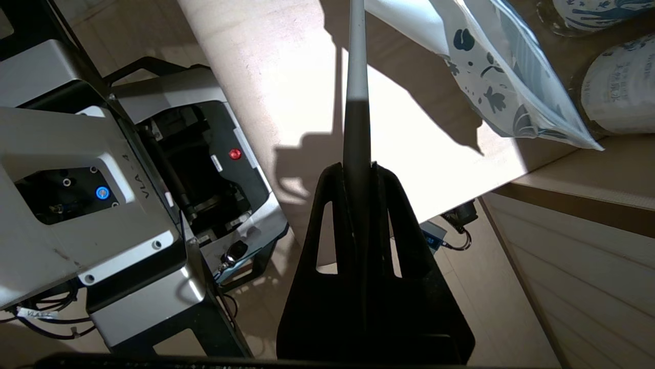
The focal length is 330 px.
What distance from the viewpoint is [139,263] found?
1.456 feet

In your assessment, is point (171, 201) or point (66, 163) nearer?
point (66, 163)

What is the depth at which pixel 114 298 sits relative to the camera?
43.9 cm

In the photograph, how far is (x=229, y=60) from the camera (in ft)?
0.923

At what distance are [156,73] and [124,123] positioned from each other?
1.501ft

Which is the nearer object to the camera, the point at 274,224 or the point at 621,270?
the point at 621,270

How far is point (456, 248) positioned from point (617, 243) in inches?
23.52

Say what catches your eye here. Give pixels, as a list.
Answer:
- bag (490, 66)
- handle (357, 66)

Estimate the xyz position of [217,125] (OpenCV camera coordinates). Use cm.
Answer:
(-28.2, -14.7, 83.1)

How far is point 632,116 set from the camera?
0.232m

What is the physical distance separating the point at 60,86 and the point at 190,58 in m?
0.714

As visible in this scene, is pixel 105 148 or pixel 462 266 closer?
pixel 105 148

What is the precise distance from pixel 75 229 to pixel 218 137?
576 mm

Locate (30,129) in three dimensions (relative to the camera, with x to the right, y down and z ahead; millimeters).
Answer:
(-263, -48, 288)

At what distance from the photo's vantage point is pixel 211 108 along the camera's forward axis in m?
0.827

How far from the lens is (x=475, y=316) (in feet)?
4.023

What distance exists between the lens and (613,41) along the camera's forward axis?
0.278 m

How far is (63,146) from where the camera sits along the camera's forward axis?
1.048ft
